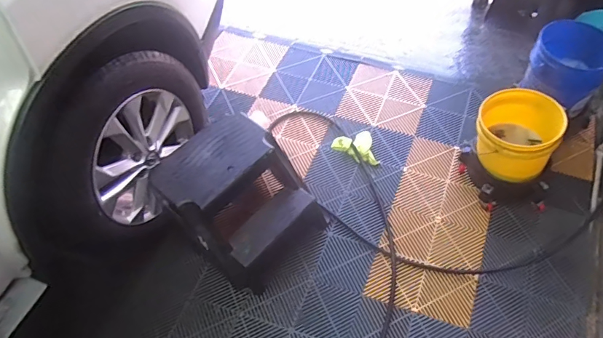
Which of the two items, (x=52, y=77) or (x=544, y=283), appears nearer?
(x=52, y=77)

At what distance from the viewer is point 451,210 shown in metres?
1.640

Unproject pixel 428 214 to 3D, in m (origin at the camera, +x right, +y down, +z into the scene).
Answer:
(0.524, 0.186, 1.646)

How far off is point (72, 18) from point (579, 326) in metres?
1.817

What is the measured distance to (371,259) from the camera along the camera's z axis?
5.106 feet

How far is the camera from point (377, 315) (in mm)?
1429

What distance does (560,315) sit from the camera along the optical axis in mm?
1361

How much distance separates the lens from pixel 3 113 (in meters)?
1.084

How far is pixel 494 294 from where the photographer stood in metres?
1.410

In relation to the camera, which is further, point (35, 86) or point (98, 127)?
point (98, 127)

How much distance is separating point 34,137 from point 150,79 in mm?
398

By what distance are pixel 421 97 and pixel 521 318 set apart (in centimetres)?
111.1

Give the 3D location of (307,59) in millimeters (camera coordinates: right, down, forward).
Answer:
(46, -569, 2256)

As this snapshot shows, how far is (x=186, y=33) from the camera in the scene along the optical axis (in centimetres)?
153.2

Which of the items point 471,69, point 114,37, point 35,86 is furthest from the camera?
point 471,69

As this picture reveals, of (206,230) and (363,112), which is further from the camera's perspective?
(363,112)

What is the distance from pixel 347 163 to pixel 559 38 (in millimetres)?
975

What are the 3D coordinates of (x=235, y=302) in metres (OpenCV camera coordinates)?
(-0.232, 0.488, 1.530)

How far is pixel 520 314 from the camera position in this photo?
1.366 meters

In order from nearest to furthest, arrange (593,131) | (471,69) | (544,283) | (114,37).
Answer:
(114,37) < (544,283) < (593,131) < (471,69)

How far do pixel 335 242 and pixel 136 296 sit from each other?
2.389ft

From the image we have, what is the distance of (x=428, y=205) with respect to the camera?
166.4 centimetres

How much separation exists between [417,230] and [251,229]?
650 mm
